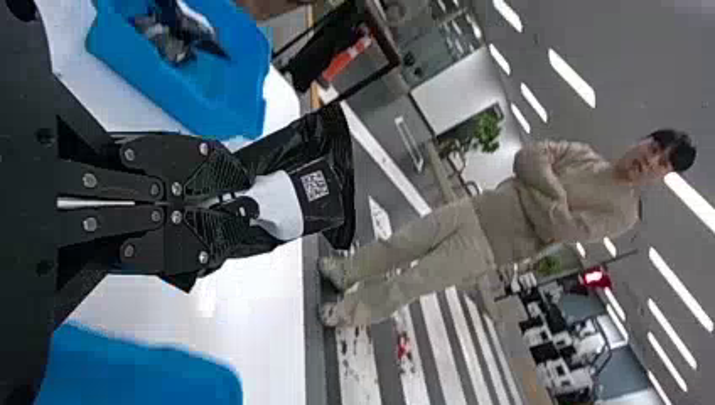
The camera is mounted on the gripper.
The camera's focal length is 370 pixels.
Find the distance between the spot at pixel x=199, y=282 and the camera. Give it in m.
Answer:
0.41 m
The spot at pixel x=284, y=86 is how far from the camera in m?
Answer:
0.89 m
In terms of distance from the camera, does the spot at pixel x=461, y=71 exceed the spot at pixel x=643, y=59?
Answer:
Yep
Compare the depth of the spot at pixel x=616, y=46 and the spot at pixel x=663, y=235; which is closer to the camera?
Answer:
The spot at pixel x=616, y=46
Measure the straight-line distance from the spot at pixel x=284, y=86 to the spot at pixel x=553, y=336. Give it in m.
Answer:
6.73 m
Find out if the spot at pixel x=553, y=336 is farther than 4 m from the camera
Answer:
Yep
